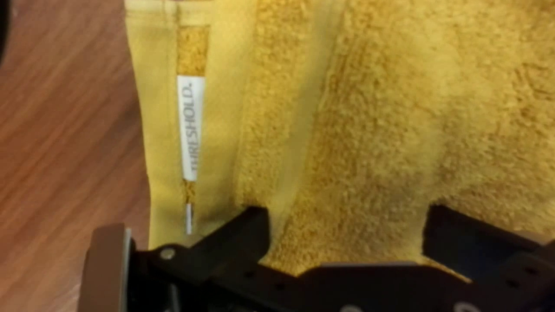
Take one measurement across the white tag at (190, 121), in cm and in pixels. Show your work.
Actual size ≈ 4.4 cm
Endpoints: (190, 76), (190, 180)
Apparent size = 180 − 76 = 104 px
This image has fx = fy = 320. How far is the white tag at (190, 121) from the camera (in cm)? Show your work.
Depth = focal length × actual size ÷ apparent size = 320 × 4.4 ÷ 104 = 13.5 cm
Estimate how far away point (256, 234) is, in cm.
12.8
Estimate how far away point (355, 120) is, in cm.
12.7
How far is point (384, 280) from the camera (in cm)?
8.9
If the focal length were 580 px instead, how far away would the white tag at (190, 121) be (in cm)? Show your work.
Depth = focal length × actual size ÷ apparent size = 580 × 4.4 ÷ 104 = 24.5 cm
